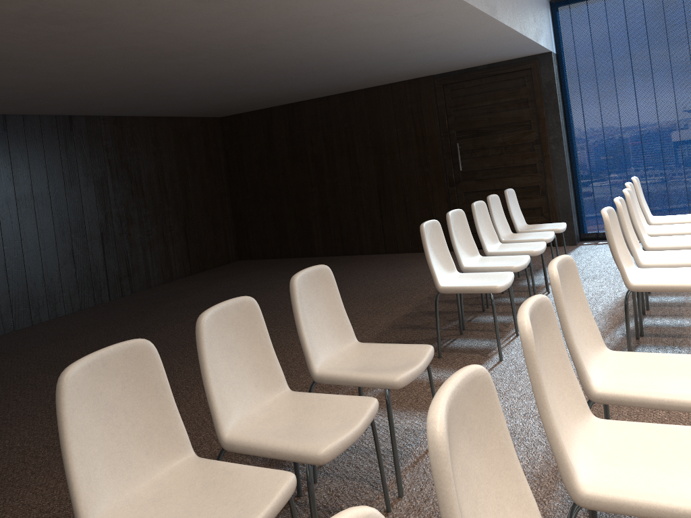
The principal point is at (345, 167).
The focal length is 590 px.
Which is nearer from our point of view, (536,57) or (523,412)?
(523,412)

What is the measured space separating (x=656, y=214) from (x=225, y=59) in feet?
17.8

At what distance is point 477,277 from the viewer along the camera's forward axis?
4194 millimetres

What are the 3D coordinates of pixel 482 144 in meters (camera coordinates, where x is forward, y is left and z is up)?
(7.94, -1.83, 0.31)

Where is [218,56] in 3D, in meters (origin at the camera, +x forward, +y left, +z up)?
(5.18, 1.11, 0.98)

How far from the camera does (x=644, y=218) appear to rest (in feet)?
17.6

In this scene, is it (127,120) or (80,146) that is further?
(127,120)

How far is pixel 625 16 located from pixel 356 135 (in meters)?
3.87

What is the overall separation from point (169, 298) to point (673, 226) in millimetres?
5666

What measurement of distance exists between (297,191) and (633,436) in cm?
783

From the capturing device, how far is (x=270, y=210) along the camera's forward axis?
9686mm

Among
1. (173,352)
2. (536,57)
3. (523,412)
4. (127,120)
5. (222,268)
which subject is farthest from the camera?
(222,268)

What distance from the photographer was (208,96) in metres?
7.45

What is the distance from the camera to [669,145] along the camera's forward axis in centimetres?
705

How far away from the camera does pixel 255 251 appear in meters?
9.90

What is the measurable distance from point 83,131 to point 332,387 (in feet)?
18.2

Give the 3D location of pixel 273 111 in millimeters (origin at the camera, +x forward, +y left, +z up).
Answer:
(9521, 1157, 903)

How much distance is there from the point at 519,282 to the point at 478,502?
4894 millimetres

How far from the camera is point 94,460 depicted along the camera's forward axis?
67.5 inches

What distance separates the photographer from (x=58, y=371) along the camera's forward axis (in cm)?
481

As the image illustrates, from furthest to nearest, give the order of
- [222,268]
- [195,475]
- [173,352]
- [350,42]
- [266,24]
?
[222,268] > [350,42] > [173,352] > [266,24] > [195,475]

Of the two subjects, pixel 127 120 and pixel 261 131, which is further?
pixel 261 131

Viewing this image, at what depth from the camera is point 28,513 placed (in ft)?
8.70
